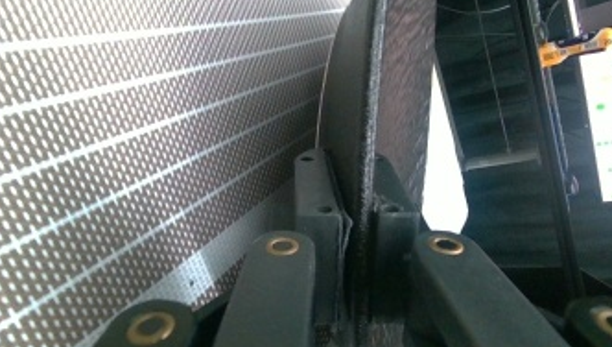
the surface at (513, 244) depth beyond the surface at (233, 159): 188 centimetres
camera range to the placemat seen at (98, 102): 10 centimetres
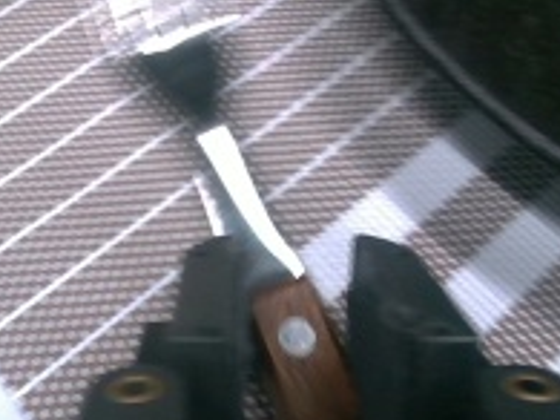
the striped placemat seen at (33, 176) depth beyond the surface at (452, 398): 5 centimetres
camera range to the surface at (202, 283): 9 centimetres
